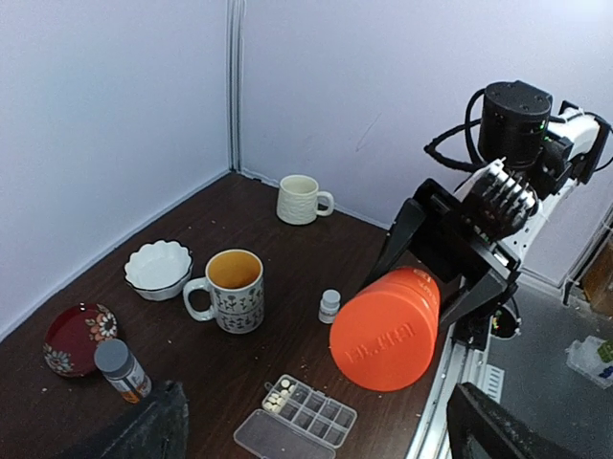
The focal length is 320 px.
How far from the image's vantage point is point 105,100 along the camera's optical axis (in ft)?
1.71

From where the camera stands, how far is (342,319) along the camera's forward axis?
153mm

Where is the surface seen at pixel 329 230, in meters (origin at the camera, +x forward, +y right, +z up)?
(0.762, 0.035, 0.020)

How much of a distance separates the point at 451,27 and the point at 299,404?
742 millimetres

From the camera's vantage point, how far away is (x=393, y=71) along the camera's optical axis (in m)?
0.63

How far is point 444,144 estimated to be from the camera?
2.178 ft

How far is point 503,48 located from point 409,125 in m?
0.28

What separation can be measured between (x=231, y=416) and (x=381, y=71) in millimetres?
727

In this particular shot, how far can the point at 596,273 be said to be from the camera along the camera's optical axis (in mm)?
615

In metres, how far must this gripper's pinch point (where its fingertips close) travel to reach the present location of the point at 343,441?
0.37

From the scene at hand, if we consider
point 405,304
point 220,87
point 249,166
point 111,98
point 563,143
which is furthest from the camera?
point 249,166

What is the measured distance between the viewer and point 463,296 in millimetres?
211

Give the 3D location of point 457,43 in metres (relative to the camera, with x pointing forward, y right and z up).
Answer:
(0.532, 0.290, 0.400)

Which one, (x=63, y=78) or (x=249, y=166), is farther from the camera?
(x=249, y=166)

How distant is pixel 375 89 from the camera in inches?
26.57

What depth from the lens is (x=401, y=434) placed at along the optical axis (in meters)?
0.41

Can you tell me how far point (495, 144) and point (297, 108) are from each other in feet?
2.17

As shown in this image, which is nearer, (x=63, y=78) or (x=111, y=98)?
(x=63, y=78)

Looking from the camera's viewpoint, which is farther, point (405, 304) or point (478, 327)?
point (478, 327)

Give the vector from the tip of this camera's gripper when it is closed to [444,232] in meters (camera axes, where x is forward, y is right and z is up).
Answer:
(0.141, 0.098, 0.058)

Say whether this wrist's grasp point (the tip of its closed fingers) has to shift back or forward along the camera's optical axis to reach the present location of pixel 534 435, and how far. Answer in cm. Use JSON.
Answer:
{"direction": "back", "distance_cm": 3.7}

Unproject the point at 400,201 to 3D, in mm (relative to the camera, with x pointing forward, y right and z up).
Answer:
(798, 218, 97)

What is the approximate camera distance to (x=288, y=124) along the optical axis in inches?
33.07

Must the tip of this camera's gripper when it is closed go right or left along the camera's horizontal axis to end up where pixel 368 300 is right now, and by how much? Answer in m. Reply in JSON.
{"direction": "right", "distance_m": 0.024}

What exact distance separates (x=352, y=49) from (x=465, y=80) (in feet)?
0.86

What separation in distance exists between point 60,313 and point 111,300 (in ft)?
0.36

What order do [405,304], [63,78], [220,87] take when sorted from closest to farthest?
[405,304], [63,78], [220,87]
